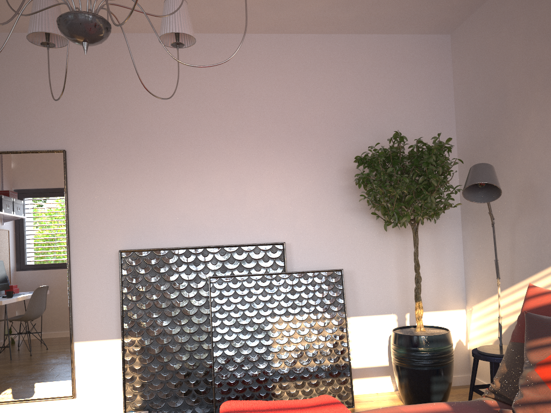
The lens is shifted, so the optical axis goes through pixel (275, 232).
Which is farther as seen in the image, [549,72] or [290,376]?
[290,376]

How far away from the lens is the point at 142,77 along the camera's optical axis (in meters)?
3.68

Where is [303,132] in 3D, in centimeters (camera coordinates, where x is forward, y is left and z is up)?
(382, -23, 81)

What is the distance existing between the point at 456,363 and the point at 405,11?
2.79m

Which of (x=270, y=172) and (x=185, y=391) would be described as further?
(x=270, y=172)

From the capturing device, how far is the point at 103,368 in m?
3.58

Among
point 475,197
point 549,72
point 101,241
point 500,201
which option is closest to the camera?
point 475,197

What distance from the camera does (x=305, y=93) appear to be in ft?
12.6

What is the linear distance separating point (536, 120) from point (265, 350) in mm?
2375

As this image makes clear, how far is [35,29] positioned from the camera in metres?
1.95

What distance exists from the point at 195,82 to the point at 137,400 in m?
2.44

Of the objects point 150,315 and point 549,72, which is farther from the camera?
point 150,315

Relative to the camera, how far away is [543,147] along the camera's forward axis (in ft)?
9.60

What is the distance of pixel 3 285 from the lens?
11.5 ft

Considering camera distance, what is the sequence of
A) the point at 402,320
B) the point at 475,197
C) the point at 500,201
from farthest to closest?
the point at 402,320, the point at 500,201, the point at 475,197

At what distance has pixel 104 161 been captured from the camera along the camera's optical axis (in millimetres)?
3629

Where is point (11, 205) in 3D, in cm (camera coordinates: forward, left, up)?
(353, 196, 20)

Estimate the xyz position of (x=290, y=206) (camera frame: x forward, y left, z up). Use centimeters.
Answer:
(379, -12, 21)

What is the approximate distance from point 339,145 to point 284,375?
72.4 inches

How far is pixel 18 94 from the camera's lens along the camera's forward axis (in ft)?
11.7

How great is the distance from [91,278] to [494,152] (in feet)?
10.2

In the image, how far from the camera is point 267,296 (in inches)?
140

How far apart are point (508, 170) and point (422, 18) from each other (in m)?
1.37
